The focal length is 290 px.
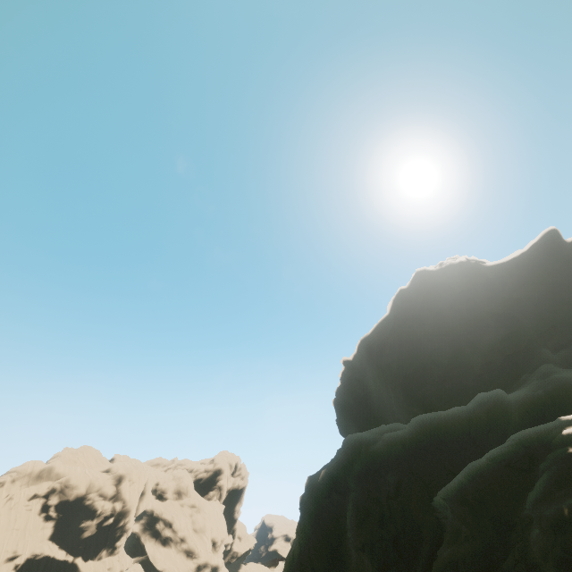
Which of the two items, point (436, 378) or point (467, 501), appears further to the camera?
point (436, 378)

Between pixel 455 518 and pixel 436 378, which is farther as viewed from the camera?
pixel 436 378

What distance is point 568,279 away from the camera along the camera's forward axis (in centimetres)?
3484

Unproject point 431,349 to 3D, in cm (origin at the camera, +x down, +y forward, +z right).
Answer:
(844, 3778, 1919)

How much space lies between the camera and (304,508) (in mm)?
24969

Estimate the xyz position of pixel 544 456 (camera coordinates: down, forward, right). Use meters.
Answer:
(8.23, 13.83, 12.51)

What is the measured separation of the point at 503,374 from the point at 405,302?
47.9ft

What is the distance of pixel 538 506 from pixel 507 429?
12993 mm

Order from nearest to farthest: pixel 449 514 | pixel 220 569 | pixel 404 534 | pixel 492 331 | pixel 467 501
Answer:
pixel 467 501 → pixel 449 514 → pixel 404 534 → pixel 492 331 → pixel 220 569

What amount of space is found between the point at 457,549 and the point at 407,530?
400cm

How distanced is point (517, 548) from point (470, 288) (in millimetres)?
32099

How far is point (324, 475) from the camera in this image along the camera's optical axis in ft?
79.8

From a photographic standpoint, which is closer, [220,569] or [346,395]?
[346,395]

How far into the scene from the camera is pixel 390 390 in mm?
40406

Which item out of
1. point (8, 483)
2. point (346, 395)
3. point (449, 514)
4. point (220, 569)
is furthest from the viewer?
point (220, 569)

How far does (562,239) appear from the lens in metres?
36.1

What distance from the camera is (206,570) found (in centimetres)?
7450

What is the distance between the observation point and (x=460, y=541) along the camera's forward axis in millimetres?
15609

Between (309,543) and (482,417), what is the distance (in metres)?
17.5

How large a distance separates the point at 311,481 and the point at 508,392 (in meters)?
21.7

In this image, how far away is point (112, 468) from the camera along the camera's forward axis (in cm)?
7744

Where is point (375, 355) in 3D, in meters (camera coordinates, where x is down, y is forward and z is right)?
(10.36, 42.78, 13.44)

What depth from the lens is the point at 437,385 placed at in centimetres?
3528
